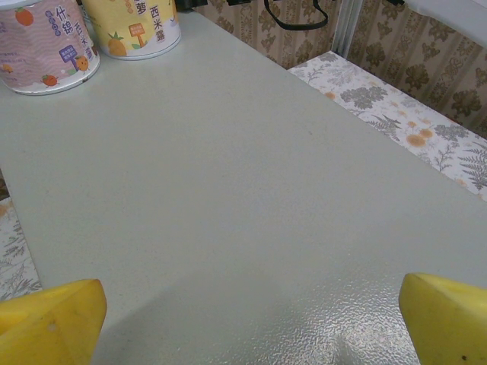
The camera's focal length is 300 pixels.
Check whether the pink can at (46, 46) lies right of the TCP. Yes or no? no
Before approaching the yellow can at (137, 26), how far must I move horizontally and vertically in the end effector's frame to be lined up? left by 8.9 centimeters, up by 8.2 centimeters
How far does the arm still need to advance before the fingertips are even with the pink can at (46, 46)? 15.3 centimeters
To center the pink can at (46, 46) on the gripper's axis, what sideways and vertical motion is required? left by 14.0 centimeters, up by 6.9 centimeters
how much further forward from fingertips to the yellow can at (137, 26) 19.4 centimeters
